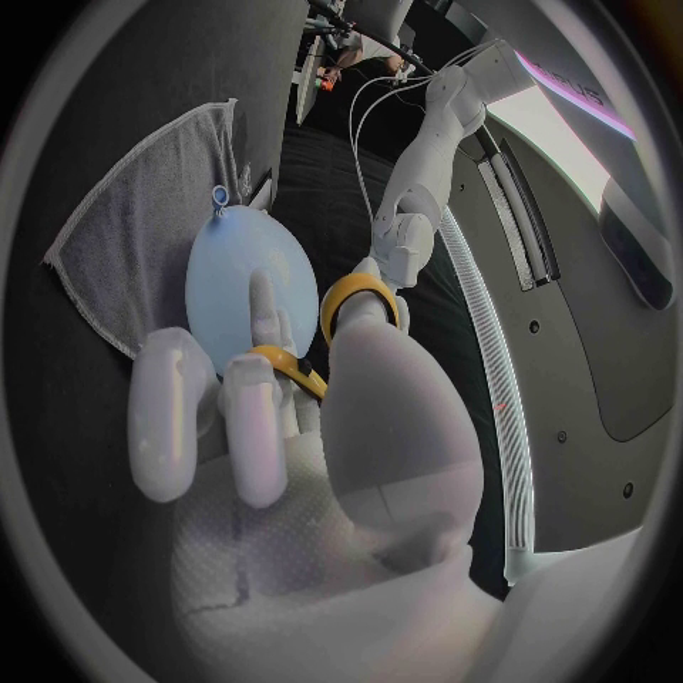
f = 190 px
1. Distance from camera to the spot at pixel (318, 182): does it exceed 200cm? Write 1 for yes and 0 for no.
0
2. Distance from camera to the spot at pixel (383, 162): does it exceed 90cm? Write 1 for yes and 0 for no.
1
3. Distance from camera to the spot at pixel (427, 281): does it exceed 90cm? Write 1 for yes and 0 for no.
1
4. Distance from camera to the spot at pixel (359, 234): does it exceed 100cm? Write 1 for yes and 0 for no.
1
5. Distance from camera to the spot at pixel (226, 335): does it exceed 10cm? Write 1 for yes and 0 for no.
1
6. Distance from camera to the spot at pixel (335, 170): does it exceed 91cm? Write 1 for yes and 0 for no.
1
